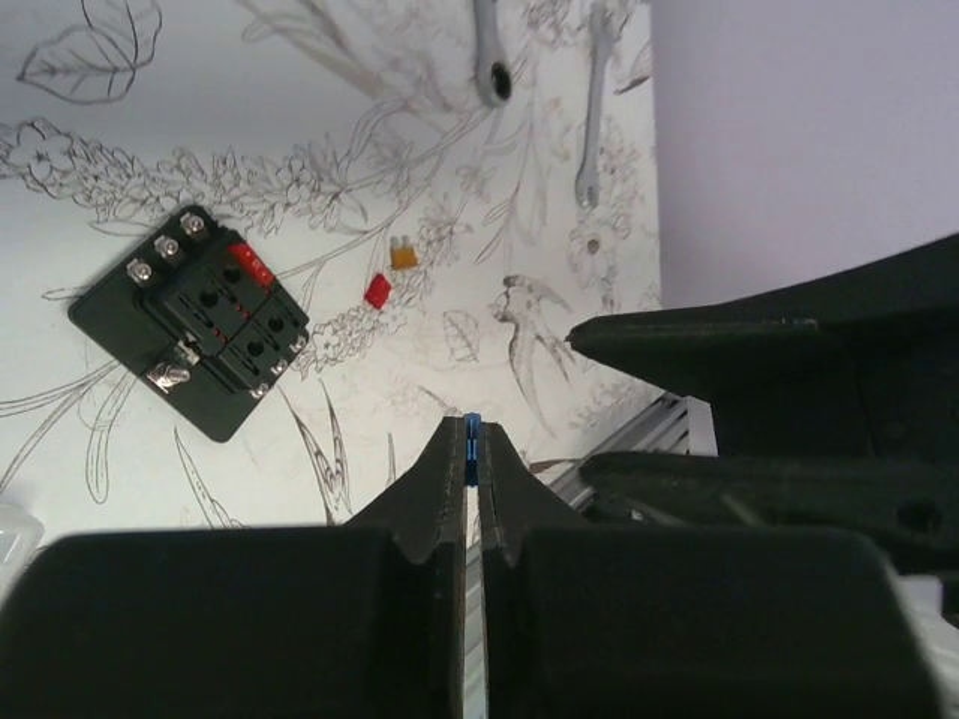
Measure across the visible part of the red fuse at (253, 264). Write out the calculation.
Actual size ≈ 2.1 cm
Edges: (234, 244), (270, 282)
Size in pixels = √((270 - 234)² + (282 - 244)²) = 52 px
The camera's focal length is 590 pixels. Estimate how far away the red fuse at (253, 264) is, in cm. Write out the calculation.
Depth = focal length · actual size / size in pixels = 590 · 2.1 / 52 = 23.8 cm
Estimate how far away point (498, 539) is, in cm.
7.3
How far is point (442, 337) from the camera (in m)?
0.39
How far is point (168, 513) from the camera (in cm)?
25.4
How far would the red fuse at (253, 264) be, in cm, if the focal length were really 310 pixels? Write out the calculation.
Depth = focal length · actual size / size in pixels = 310 · 2.1 / 52 = 12.5 cm
